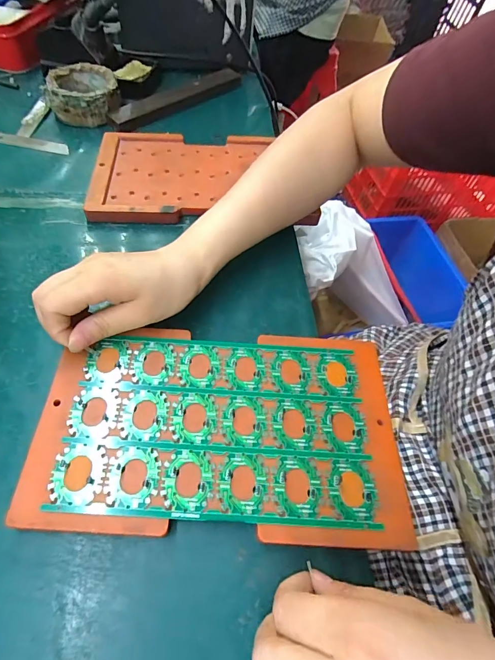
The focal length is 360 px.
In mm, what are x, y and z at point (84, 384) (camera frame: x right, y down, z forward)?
(-117, 39, 254)

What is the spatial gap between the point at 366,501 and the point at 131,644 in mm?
154

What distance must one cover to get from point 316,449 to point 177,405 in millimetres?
98

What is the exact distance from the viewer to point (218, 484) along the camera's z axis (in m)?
0.231

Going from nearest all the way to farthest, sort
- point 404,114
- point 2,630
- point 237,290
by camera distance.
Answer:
point 2,630 → point 404,114 → point 237,290

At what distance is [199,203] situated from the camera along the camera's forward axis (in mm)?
374

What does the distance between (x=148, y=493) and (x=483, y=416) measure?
203 millimetres

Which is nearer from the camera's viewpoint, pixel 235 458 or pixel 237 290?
pixel 235 458

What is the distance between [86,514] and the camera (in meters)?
0.214

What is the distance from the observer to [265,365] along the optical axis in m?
0.278

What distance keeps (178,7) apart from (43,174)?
301mm

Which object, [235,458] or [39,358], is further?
[39,358]

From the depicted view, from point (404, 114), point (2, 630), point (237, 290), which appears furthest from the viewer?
point (237, 290)

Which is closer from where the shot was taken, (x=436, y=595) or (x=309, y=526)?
(x=309, y=526)

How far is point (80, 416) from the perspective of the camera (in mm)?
243

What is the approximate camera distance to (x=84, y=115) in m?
0.425

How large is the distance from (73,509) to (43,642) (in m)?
0.063

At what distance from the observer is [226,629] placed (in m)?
0.208

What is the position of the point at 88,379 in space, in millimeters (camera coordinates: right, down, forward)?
(-115, 35, 257)

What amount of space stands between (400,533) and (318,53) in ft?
4.624

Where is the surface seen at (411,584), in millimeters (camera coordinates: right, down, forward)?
(118, 185, 280)

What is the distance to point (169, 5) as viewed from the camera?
45.5 cm

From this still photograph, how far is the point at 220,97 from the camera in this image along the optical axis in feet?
1.695
